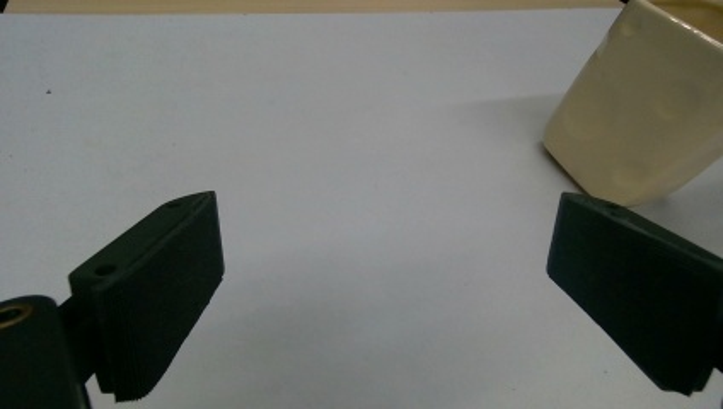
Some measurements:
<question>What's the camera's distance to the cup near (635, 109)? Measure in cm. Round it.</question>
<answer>About 21 centimetres</answer>
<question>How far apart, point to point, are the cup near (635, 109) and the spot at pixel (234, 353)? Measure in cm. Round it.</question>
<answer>About 25 centimetres</answer>
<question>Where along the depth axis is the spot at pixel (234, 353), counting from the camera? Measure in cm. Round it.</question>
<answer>About 17 centimetres</answer>
